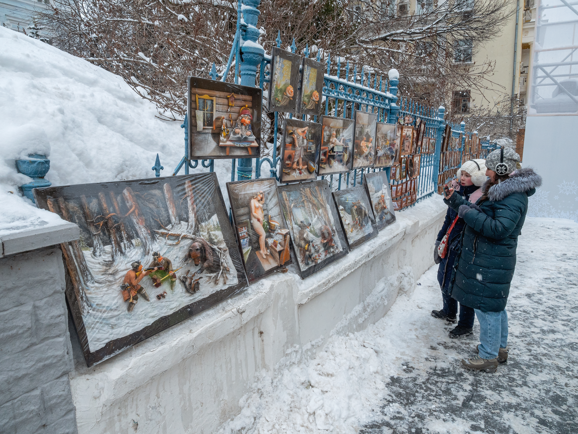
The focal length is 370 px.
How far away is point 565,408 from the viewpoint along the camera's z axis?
2.83 m

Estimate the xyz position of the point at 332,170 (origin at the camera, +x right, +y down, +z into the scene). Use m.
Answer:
(0.42, -0.45, 3.55)

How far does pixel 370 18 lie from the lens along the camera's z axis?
10.3 m

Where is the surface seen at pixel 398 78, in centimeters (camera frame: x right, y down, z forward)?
(249, -312, 828)

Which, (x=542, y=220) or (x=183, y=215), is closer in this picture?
(x=183, y=215)

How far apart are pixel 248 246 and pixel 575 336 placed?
12.6 feet

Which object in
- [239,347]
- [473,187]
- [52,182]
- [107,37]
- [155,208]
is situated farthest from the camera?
[107,37]

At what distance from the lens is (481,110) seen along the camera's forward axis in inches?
693

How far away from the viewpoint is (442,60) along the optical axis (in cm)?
996

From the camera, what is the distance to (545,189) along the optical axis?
32.7 feet

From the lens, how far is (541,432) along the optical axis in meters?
2.58

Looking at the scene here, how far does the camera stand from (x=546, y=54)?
8.97m

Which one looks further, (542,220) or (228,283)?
(542,220)

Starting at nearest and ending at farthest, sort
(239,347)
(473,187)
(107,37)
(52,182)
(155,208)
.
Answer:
(155,208)
(239,347)
(52,182)
(473,187)
(107,37)

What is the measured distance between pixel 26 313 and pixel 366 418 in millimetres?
2254

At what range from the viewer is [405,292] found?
4.82 metres

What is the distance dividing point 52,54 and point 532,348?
241 inches

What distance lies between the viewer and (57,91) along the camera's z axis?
372 centimetres

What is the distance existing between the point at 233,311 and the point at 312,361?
1087 mm

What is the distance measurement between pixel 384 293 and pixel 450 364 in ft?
3.29

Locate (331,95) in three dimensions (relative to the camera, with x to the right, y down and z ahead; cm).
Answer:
(41, -117, 354)

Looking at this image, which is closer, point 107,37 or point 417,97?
point 107,37

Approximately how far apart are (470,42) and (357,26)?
3850mm
